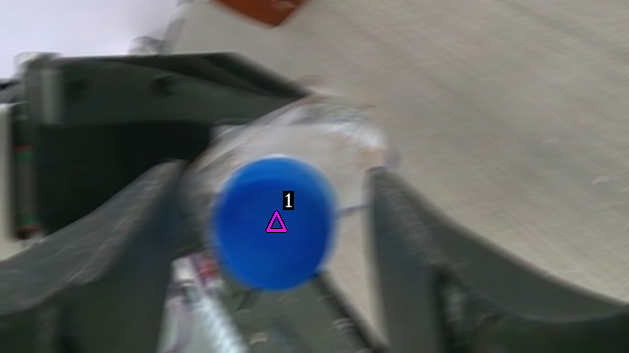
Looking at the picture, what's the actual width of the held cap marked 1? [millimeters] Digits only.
29
